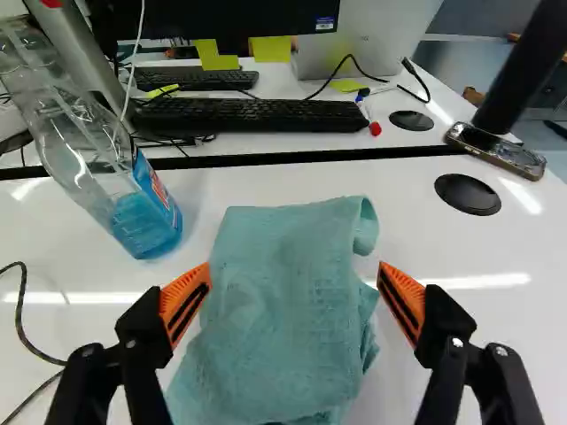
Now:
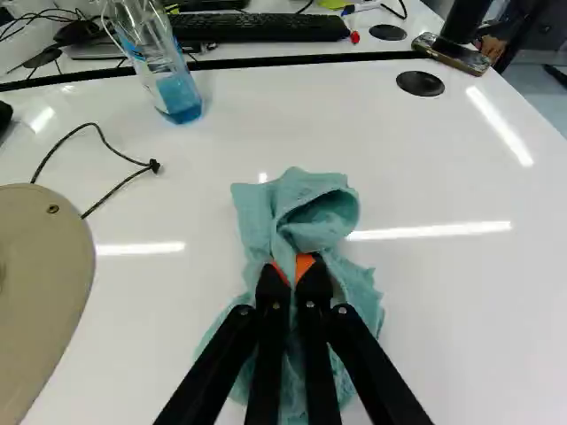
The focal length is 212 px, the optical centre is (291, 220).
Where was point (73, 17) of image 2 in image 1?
hidden
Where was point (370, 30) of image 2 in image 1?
[390, 117]
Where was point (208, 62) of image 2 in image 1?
[202, 158]
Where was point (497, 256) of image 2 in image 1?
out of view
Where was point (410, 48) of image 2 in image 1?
[443, 142]
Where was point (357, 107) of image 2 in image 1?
[392, 234]
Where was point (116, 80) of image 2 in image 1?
hidden
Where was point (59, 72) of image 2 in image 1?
[23, 163]
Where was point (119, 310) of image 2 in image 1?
out of view
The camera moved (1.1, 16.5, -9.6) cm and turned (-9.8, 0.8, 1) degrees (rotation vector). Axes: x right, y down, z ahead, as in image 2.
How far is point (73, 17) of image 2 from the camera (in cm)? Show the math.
Match in image 1: hidden, so can't triangulate
Estimated depth: about 46.1 cm
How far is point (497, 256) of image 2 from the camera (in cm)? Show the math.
Match in image 1: out of view, so can't triangulate
Estimated depth: about 23.1 cm
